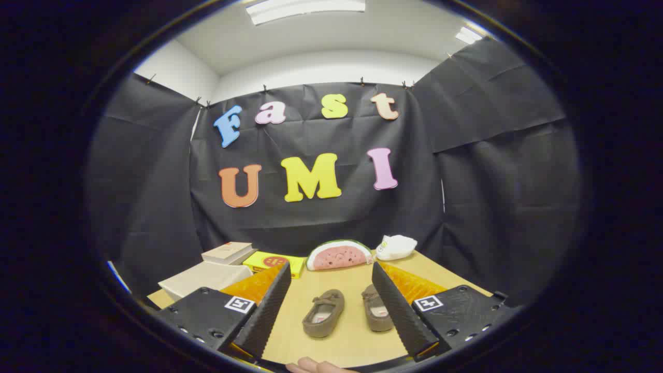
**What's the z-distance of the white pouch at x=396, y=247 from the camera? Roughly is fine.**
0.68 meters

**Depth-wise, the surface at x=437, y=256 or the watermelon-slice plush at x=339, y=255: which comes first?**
The watermelon-slice plush at x=339, y=255

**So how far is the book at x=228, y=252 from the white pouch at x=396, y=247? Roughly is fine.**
0.81 meters

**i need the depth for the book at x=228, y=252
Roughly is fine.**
0.63 meters

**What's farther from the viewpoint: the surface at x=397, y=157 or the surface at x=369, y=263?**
The surface at x=397, y=157

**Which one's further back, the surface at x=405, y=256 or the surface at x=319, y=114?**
The surface at x=319, y=114

